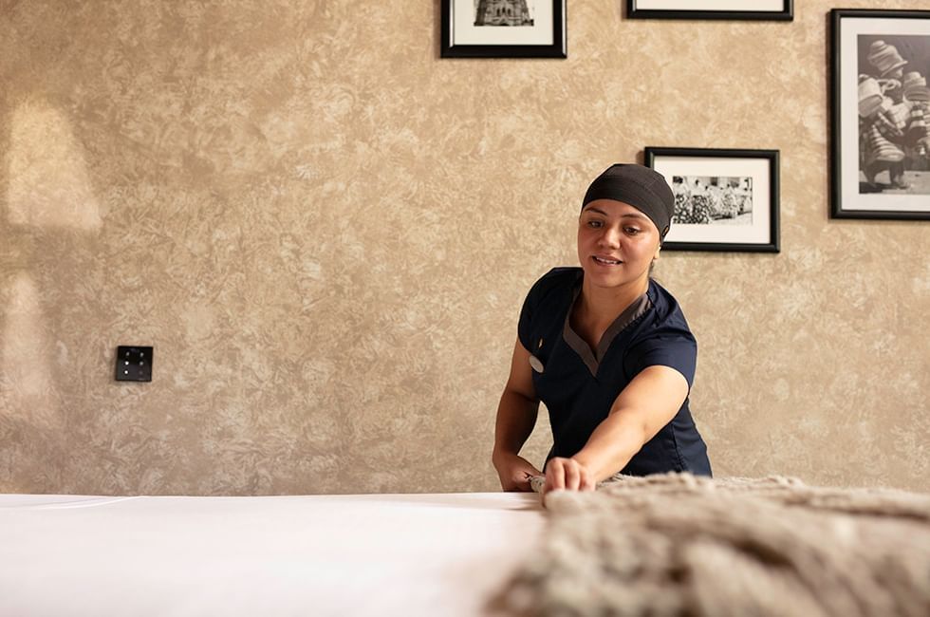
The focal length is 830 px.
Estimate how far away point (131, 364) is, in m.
2.46
